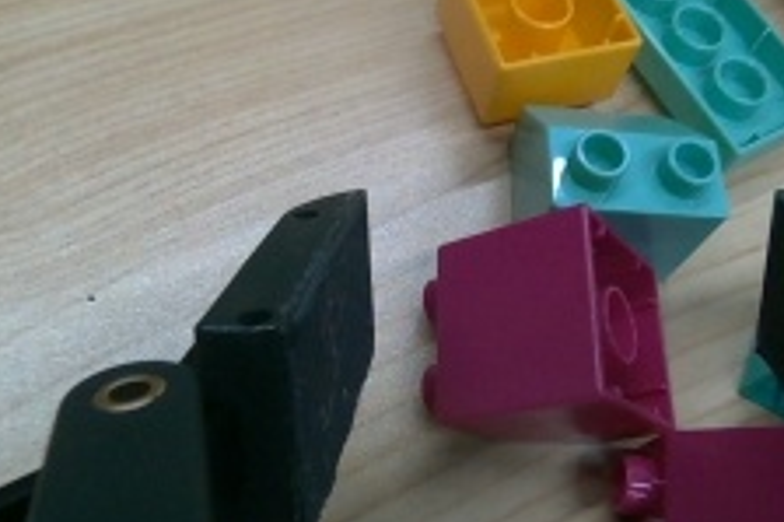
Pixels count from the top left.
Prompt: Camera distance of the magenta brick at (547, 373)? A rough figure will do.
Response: 11 centimetres

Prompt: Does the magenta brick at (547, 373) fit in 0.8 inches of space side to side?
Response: No

